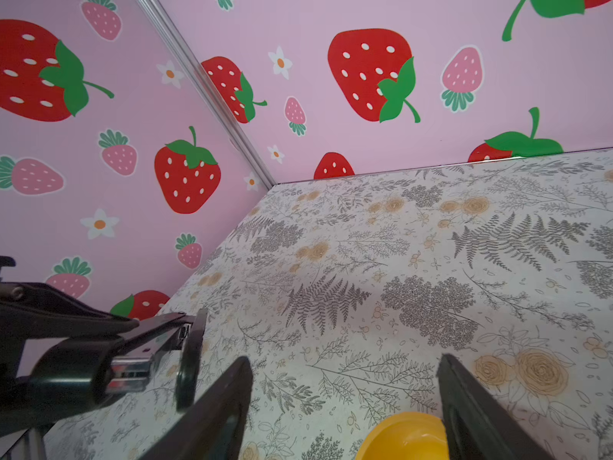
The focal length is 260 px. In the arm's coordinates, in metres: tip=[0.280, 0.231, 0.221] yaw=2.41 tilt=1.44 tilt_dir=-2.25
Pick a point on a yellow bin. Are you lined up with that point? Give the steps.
Yellow bin: pixel (409, 436)
Going straight down, the gripper lands: below the image
Gap right in the image ≈ -0.015 m
Gap up in the image ≈ 0.030 m
Image right, in the arm's axes = (cos(yaw), sin(yaw)) = (cos(2.41), sin(2.41)) = (-0.744, 0.668)
Image up, in the arm's axes = (-sin(yaw), cos(yaw)) = (-0.668, -0.744)
Move = gap right × image right + gap up × image up = -0.015 × (-0.744, 0.668) + 0.030 × (-0.668, -0.744) = (-0.009, -0.032) m
Target = tip + move = (0.280, 0.231) + (-0.009, -0.032) = (0.271, 0.199) m
Distance to move = √((-0.009)² + (-0.032)²) = 0.033 m
Lined up (within 0.02 m)? 0.033 ≥ 0.02, so no
